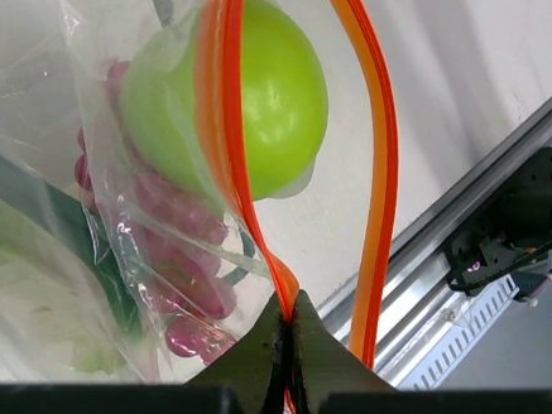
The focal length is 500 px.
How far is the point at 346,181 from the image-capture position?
41.3cm

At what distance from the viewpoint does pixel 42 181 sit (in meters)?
0.30

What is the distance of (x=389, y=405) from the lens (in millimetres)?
33

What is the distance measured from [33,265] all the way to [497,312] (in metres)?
0.44

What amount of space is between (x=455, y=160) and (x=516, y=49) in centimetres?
15.3

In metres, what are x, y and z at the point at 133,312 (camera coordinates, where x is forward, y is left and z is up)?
(0.309, 0.089, -0.066)

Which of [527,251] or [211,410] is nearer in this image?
[211,410]

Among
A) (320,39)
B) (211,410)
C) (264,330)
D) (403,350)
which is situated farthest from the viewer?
(403,350)

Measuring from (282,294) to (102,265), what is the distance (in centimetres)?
20.7

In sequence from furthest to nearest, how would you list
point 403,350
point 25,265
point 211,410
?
point 403,350
point 25,265
point 211,410

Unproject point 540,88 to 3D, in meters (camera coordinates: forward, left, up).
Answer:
(0.548, -0.295, 0.132)

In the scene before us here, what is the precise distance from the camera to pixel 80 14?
308mm

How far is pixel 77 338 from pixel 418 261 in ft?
0.98

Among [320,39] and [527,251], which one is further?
[527,251]

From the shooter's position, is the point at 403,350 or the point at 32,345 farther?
the point at 403,350

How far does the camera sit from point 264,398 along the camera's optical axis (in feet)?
0.24

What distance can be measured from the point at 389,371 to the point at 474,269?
0.13m

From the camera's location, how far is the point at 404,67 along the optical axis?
1.462 ft

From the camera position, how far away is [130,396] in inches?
1.34

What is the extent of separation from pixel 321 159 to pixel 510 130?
251 mm

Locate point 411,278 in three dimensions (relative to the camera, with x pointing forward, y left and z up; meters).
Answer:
(0.449, -0.125, -0.066)

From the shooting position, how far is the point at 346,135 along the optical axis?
1.359 ft

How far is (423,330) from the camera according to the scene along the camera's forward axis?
0.46 metres
